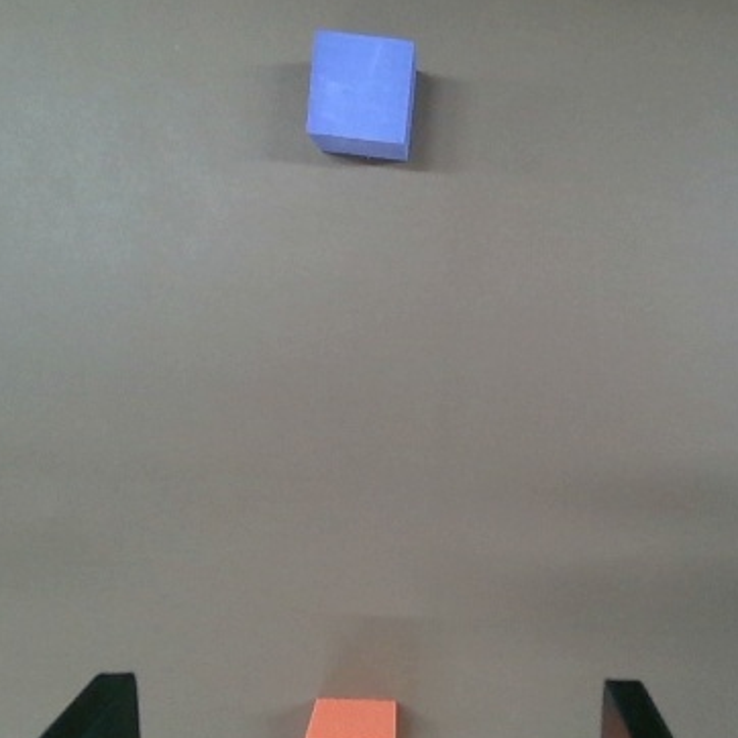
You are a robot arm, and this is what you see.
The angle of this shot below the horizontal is 83 degrees.
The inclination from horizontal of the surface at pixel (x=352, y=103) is 2 degrees.
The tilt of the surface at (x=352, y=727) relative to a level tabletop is 87 degrees.
